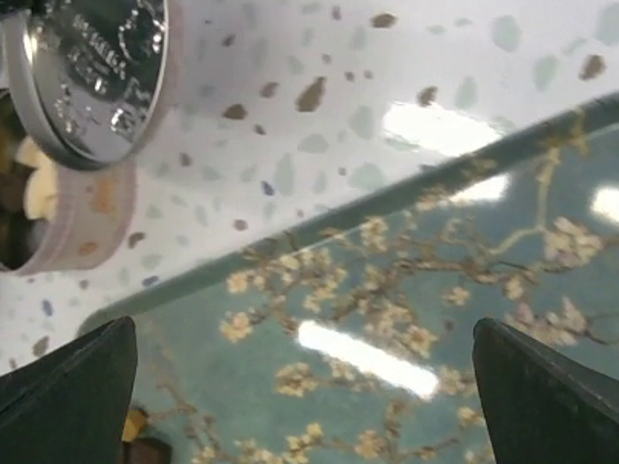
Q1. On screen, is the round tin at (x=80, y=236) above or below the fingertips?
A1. above

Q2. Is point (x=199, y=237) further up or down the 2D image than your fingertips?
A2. up

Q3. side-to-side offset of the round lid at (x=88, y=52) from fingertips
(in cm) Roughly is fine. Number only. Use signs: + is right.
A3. -12

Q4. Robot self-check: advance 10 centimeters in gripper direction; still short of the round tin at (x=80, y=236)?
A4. yes

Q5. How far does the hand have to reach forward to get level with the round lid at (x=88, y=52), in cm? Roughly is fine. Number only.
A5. 20

